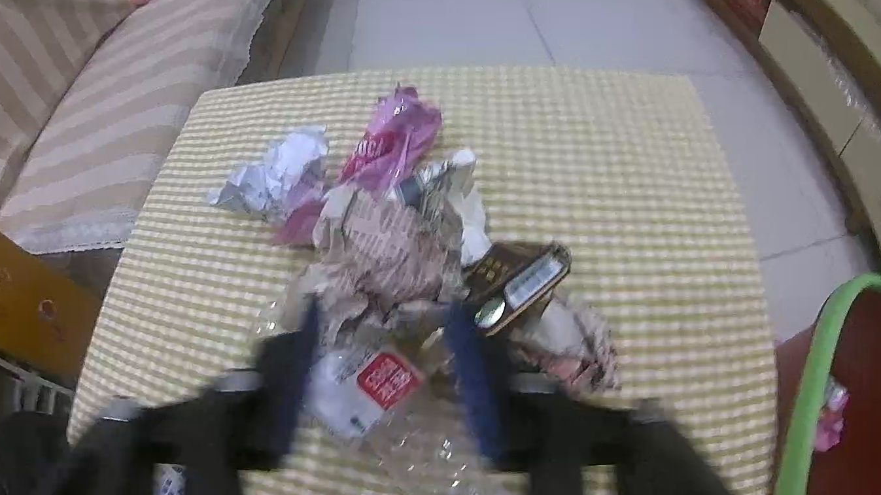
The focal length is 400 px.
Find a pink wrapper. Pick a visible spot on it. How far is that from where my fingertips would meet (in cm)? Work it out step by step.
Where the fingertips would meet: pixel (384, 319), depth ≈ 12.9 cm
Pink wrapper: pixel (405, 125), depth ≈ 27.4 cm
Forward = object depth - fingertip depth = 27.4 - 12.9 = 14.5 cm
Right of the fingertips ≈ 1.5 cm
Down from the fingertips ≈ -9.3 cm
Straight-line distance = sqrt(forward^2 + right^2 + down^2) = sqrt(14.5^2 + 1.5^2 + (-9.3)^2) = 17.3 cm
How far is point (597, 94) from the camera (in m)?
0.30
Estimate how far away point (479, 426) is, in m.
0.07
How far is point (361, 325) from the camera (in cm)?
18.5
